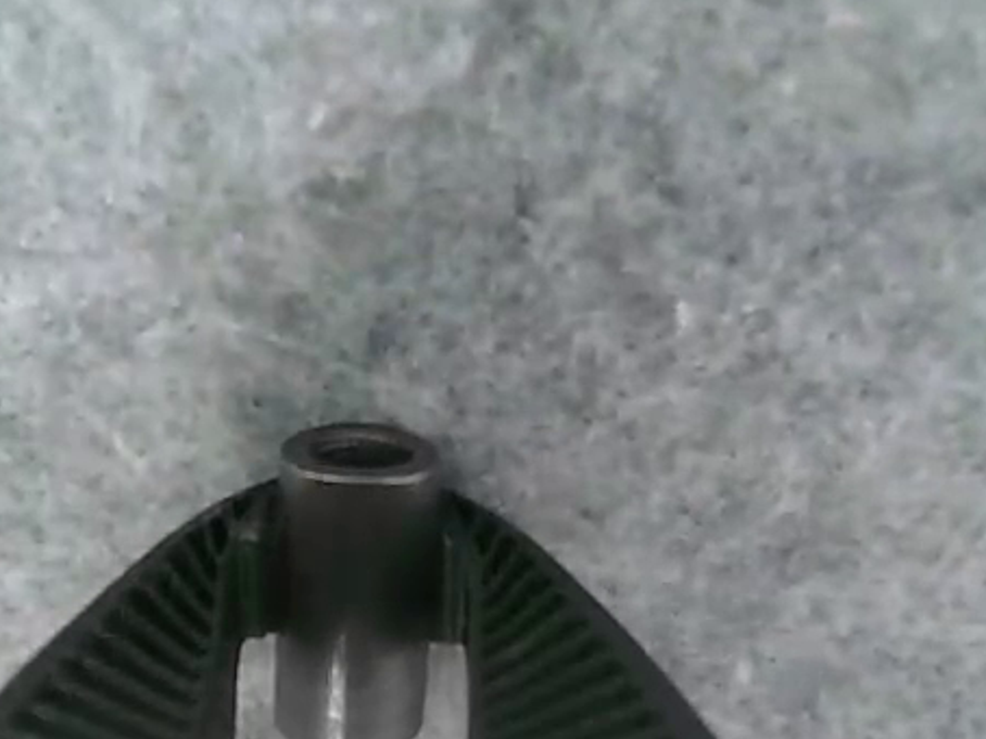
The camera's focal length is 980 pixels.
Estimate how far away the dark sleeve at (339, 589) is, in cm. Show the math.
Real size ≈ 2.1 cm
Opposite edges: (265, 587), (445, 593)
Size in the image = √((445 − 265)² + (593 − 587)²) = 180 px
Depth = focal length × real size ÷ size in the image = 980 × 2.1 ÷ 180 = 11.4 cm
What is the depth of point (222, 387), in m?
0.12
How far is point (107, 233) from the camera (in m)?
0.11
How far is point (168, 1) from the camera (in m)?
0.10
